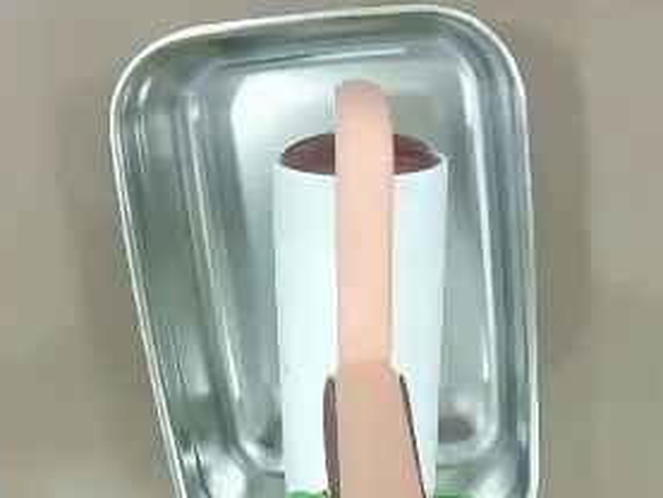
(1) closest to cam between the surface at (554, 140) and the lint roller seen at (355, 302)? Answer in a sentence.
Solution: It looks like the lint roller seen at (355, 302) is nearer.
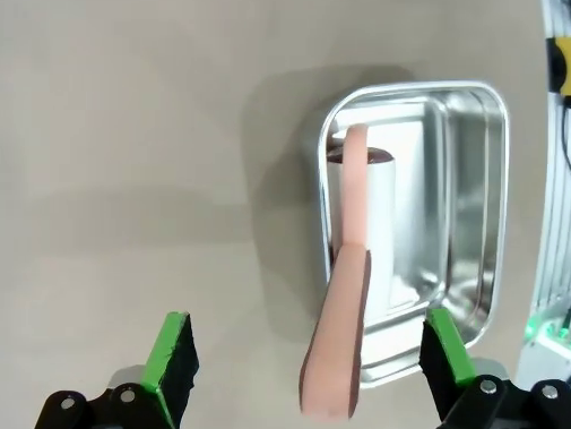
(2) closest to cam between the surface at (10, 181) and the handle seen at (337, 352)? Answer in a sentence.
Solution: It looks like the handle seen at (337, 352) is nearer.
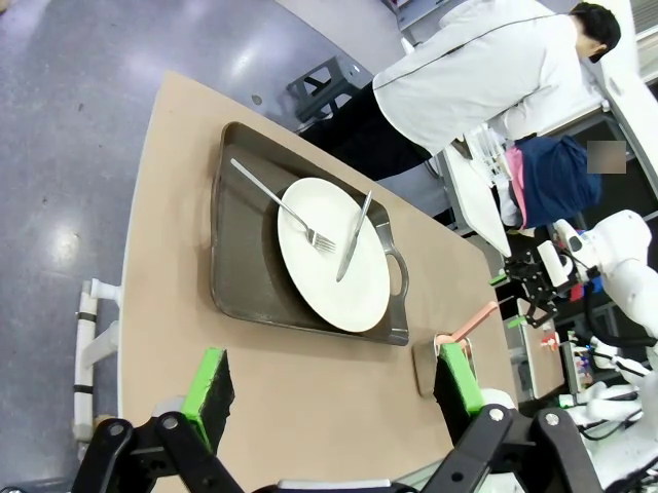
(3) closest to cam between the plate seen at (336, 256) and the surface at (29, 426)? Answer in a sentence.
Solution: It looks like the plate seen at (336, 256) is nearer.
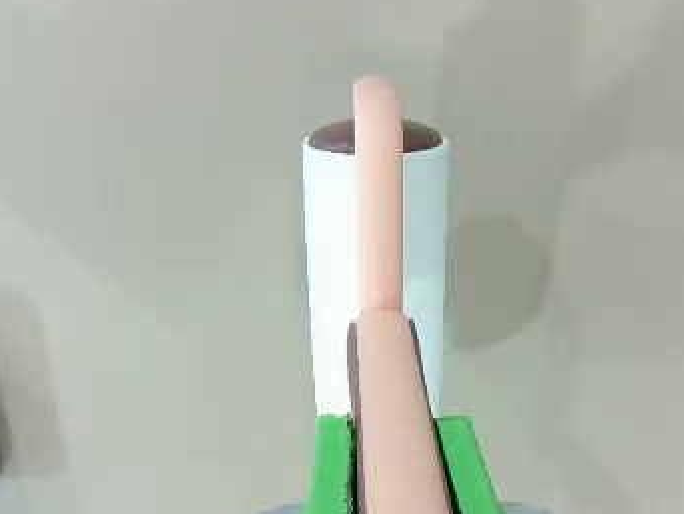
(4) closest to cam between the surface at (407, 30) and the lint roller seen at (375, 246)? Answer in a sentence.
Solution: It looks like the lint roller seen at (375, 246) is nearer.
